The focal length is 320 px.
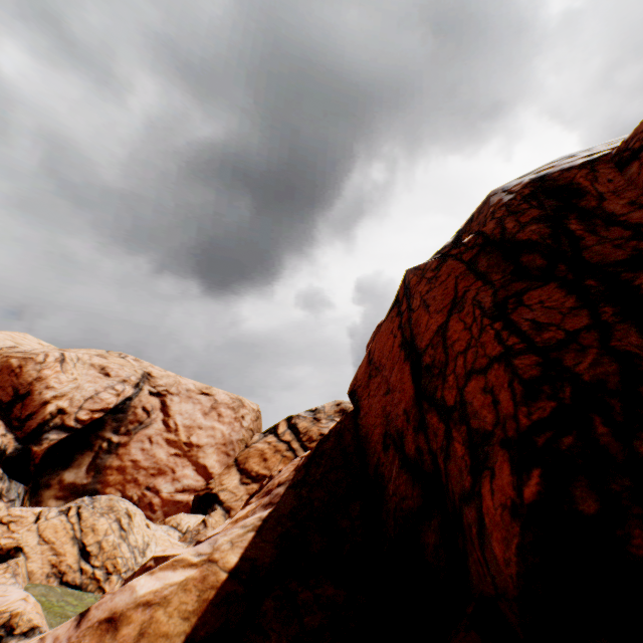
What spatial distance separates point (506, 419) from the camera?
556cm

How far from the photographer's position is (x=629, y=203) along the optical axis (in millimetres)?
7469

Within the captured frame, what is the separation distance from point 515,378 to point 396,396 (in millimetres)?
5186

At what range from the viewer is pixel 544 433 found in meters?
5.07

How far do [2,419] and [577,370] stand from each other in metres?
38.2

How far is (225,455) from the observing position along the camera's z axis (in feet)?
120

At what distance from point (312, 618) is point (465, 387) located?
6403mm

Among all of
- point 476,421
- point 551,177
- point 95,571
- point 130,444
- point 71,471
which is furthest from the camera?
point 130,444

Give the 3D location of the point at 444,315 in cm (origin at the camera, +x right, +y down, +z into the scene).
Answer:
(344, -15, 898)

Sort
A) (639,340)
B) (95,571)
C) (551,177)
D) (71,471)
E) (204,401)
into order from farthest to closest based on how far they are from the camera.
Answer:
1. (204,401)
2. (71,471)
3. (95,571)
4. (551,177)
5. (639,340)

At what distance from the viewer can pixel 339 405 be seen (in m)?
46.0

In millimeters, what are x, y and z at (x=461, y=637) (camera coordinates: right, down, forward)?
(2057, 4638, 4719)

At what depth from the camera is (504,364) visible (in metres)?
6.03

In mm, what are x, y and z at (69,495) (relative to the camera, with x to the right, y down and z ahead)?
(-22555, 15622, 28812)

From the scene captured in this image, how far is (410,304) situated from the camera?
11.7 metres

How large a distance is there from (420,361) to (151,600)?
876 centimetres

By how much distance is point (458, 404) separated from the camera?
7.21 meters

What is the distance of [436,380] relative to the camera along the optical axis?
8.38 metres

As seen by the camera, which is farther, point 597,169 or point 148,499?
point 148,499

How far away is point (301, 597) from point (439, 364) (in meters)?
6.69

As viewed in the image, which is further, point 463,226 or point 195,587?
point 463,226

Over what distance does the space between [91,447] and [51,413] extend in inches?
203

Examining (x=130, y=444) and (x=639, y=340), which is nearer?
(x=639, y=340)
